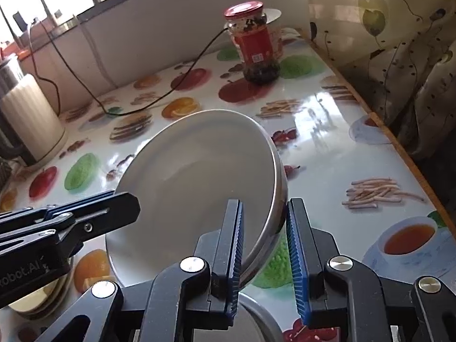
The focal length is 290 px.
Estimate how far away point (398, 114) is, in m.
0.539
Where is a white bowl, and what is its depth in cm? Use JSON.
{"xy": [212, 157], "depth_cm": 16.4}
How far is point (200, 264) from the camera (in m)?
0.077
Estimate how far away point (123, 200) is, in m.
0.149
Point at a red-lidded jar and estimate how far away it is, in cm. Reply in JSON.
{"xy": [246, 18], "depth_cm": 43.3}
